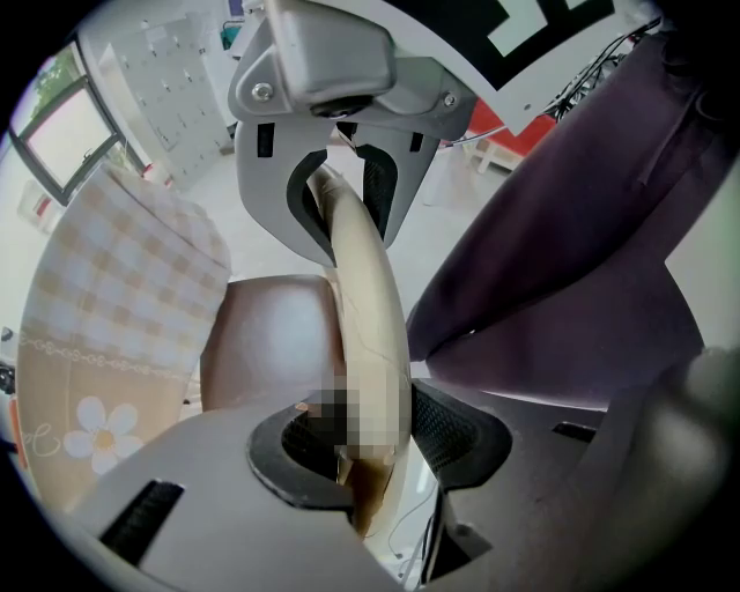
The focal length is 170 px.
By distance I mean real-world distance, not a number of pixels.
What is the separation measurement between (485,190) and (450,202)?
0.47 metres

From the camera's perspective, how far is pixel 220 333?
13.68 inches

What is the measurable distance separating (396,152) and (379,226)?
52mm

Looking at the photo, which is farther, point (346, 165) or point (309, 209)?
point (346, 165)

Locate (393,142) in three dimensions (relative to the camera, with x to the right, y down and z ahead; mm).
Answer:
(10, -75, 69)

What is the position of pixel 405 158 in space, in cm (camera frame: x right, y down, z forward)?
(1.7, -7.4, 7.9)

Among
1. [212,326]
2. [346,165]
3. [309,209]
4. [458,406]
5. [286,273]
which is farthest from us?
[346,165]

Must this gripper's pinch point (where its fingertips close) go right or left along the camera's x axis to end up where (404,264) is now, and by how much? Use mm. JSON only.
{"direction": "right", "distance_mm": 153}

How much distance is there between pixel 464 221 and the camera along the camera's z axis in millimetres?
1023

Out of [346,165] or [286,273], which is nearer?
[286,273]

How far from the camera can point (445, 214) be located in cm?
102.8

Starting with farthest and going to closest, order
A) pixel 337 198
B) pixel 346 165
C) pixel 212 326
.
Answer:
pixel 346 165
pixel 212 326
pixel 337 198

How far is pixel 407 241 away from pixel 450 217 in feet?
1.24

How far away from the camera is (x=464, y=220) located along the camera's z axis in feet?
3.37

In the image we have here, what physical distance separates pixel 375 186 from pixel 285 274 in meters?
0.87

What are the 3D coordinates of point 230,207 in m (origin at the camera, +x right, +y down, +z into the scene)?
(-1.077, -0.668, 1.021)

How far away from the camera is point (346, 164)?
1.26m

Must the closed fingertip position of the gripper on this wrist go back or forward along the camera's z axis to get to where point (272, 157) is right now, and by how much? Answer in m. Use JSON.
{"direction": "back", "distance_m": 0.055}

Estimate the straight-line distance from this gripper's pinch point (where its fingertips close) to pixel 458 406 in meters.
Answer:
0.05

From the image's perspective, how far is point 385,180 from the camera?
97 millimetres

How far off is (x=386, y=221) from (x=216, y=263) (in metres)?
0.43

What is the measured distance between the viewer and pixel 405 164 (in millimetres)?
83

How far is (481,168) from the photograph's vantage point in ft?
4.04

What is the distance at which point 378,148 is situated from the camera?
71mm

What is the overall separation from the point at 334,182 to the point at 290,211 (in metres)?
0.06

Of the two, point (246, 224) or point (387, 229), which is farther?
point (246, 224)

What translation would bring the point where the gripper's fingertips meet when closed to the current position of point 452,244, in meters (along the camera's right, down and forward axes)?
(0.459, -0.353, 0.840)
